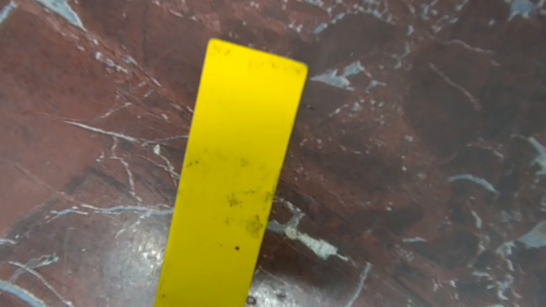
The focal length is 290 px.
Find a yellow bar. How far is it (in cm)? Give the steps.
Position in the image: (251, 83)
Edges: (179, 182), (270, 205)
Apparent span = sqrt((270 - 179)^2 + (205 - 182)^2) = 94 px
Physical span: about 2.9 cm
Distance from the camera = focal length * physical span / apparent span = 290 * 2.9 / 94 = 8.9 cm
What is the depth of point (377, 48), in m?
0.095
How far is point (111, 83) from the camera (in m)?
0.099
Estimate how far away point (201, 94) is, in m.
0.085
